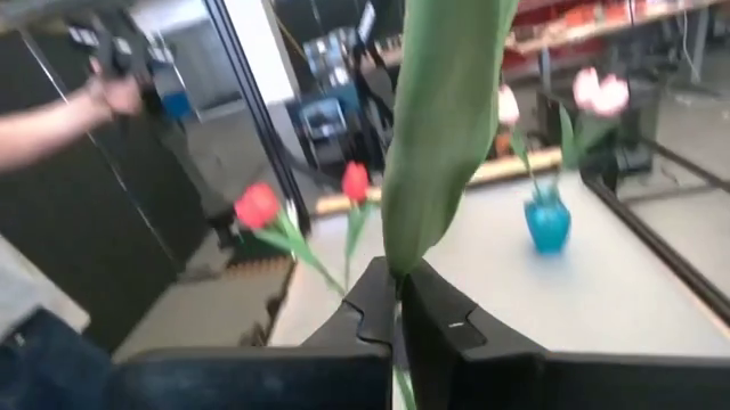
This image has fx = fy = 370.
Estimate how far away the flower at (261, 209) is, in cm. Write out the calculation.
True size ≈ 5.8 cm
Edge pixels: (244, 193), (272, 220)
Size in the image = √((272 - 244)² + (220 - 193)²) = 39 px
Distance from the camera = focal length × true size / size in the image = 370 × 5.8 / 39 = 55.0 cm
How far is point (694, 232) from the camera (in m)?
1.756
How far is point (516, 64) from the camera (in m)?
3.876
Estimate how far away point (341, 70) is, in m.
2.824
